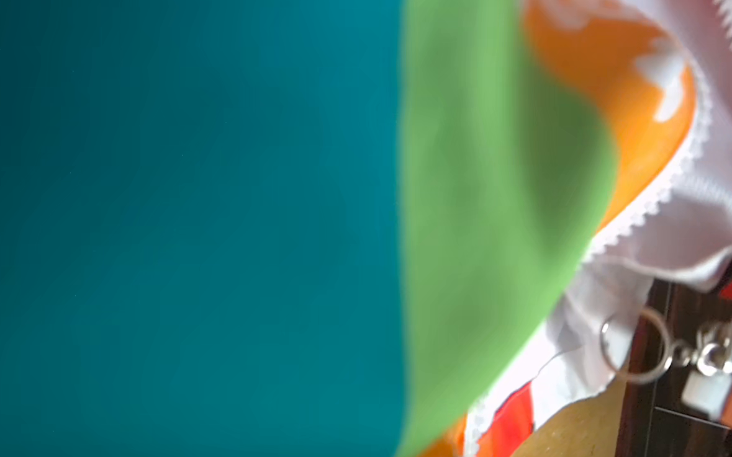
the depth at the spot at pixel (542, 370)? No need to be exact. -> The camera is 0.16 metres from the spot at pixel (542, 370).
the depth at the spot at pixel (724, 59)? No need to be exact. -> The camera is 0.11 metres from the spot at pixel (724, 59).
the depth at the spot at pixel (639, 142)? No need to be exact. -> The camera is 0.06 metres from the spot at pixel (639, 142).
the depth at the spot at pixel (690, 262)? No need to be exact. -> The camera is 0.11 metres from the spot at pixel (690, 262).
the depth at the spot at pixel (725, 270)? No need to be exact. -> The camera is 0.11 metres from the spot at pixel (725, 270).
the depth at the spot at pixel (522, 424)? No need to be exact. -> The camera is 0.15 metres from the spot at pixel (522, 424).
